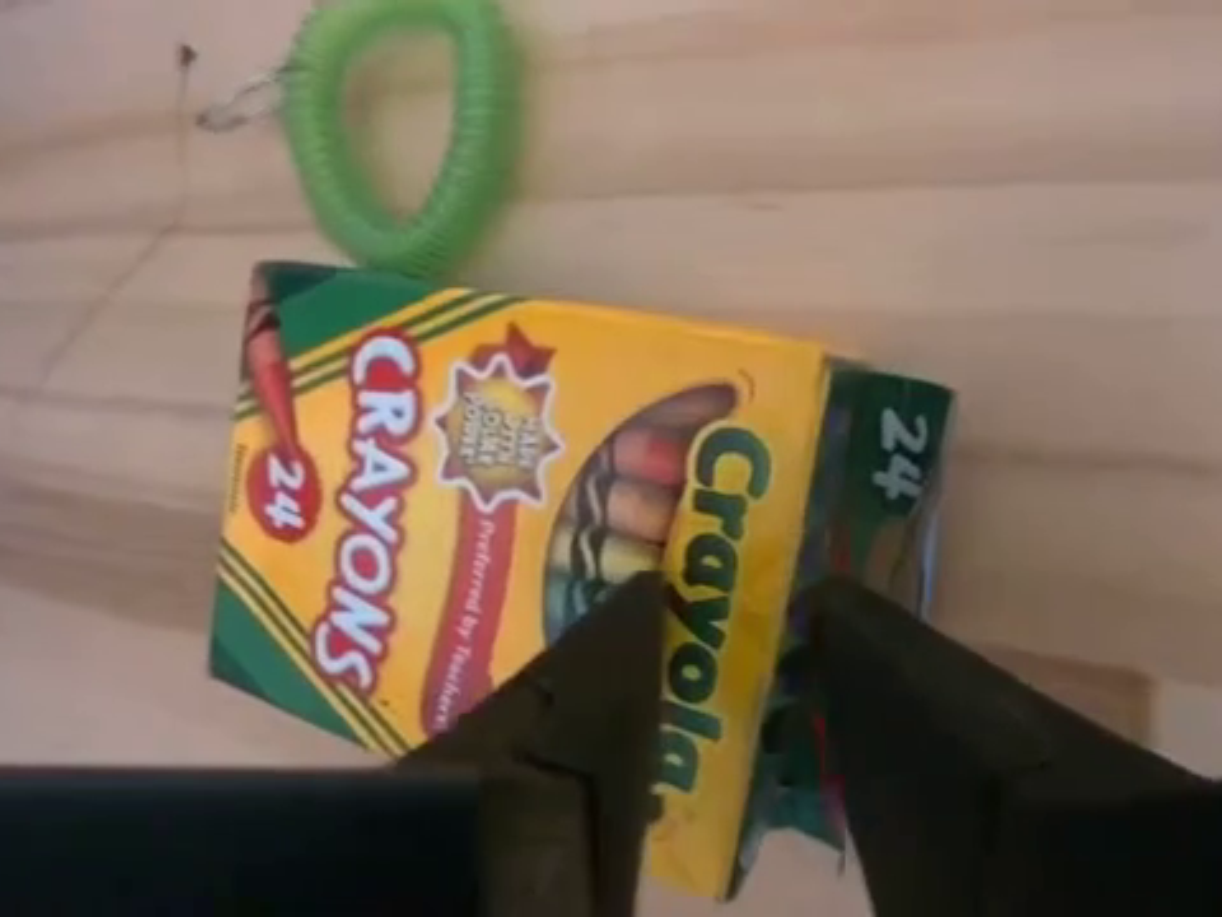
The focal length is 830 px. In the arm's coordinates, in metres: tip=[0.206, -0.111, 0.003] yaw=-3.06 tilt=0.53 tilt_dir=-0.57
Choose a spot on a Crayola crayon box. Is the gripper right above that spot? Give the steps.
Crayola crayon box: at (556, 561)
Going straight down, the gripper lands at: (755, 604)
Gap right in the picture ≈ -0.021 m
Gap up in the picture ≈ 0.007 m
Picture right, in the arm's axes = (cos(yaw), sin(yaw)) = (cos(-3.06), sin(-3.06)) = (-0.997, -0.082)
Picture up, in the arm's axes = (-sin(yaw), cos(yaw)) = (0.082, -0.997)
Move = gap right × picture right + gap up × picture up = -0.021 × (-0.997, -0.082) + 0.007 × (0.082, -0.997) = (0.022, -0.005) m
Goal = tip + move = (0.206, -0.111) + (0.022, -0.005) = (0.228, -0.116) m
Distance to move = √(0.022² + (-0.005)²) = 0.023 m
Lined up (within 0.02 m)? 0.023 ≥ 0.02, so no
